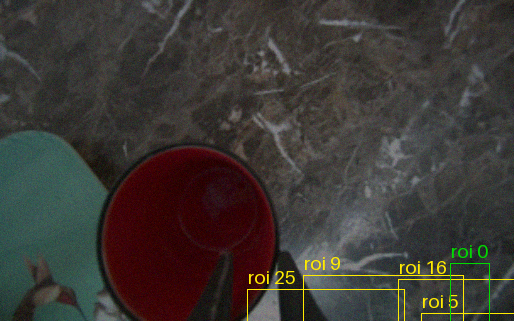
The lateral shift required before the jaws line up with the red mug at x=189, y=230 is 2.2in to the left.
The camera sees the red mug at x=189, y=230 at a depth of 6.1in.
